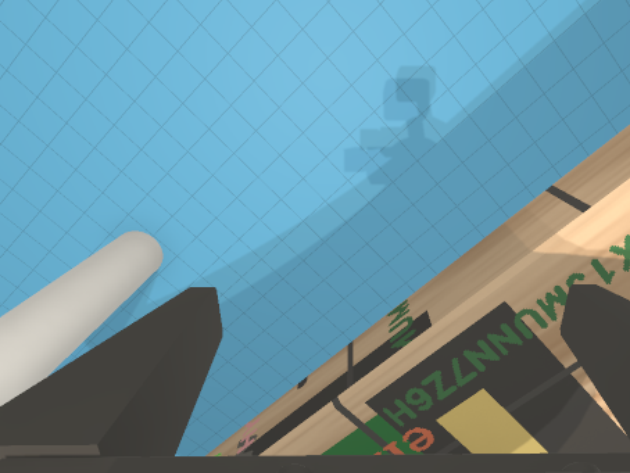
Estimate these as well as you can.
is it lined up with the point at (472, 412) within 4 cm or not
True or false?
false
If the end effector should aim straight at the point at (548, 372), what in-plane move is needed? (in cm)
Shift it 5.6 cm right and 4.0 cm down.
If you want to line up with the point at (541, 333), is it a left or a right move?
Pretty sure it's right.
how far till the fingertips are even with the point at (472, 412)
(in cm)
It's 2.2 cm.
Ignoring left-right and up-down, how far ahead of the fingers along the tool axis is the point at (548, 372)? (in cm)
About 2.2 cm, forward only.
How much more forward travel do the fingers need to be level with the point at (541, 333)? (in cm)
Around 2.3 cm forward.
